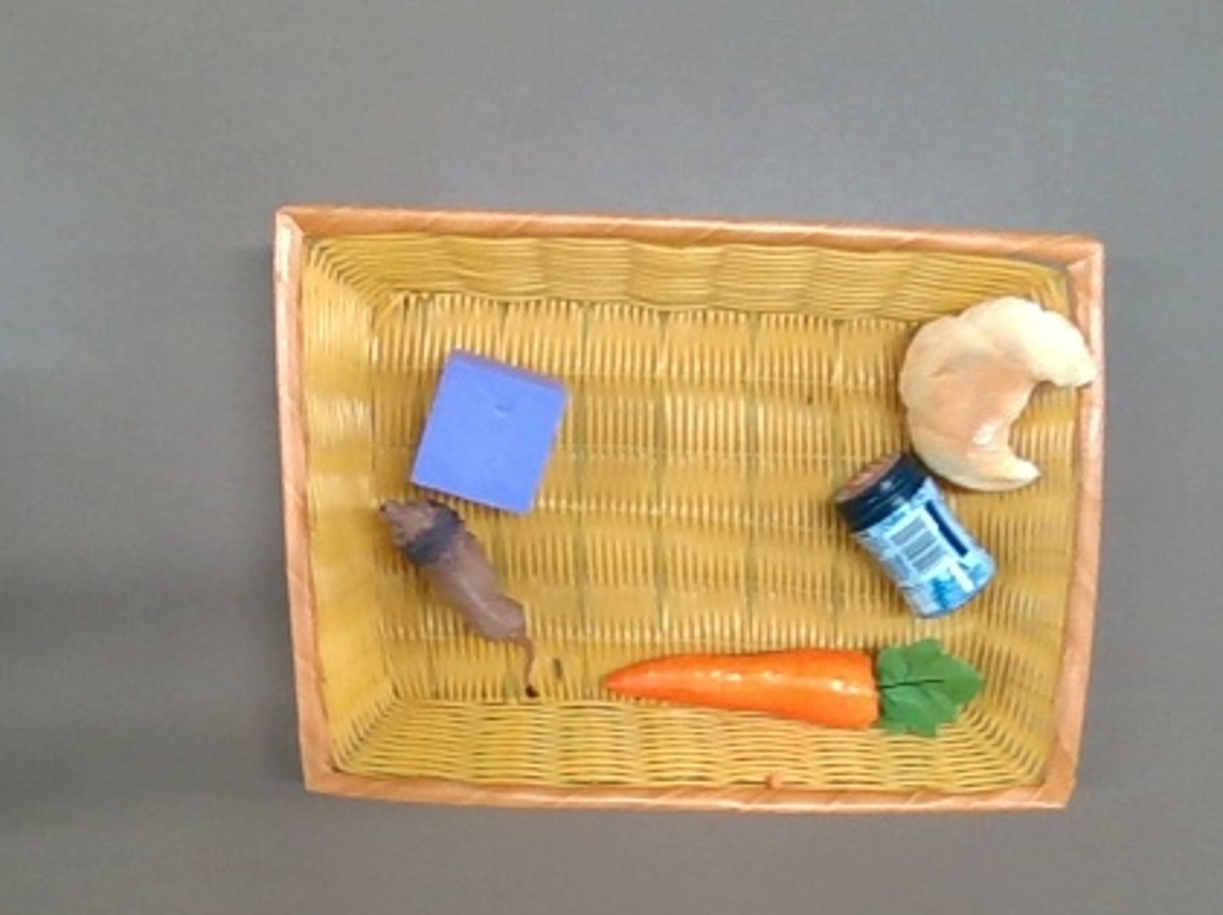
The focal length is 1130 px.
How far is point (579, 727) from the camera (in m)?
0.597
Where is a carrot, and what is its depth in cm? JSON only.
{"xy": [913, 686], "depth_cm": 58.5}
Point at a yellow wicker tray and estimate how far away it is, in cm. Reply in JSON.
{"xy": [727, 352], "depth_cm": 58.8}
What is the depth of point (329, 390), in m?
0.544
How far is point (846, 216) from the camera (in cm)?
58.4
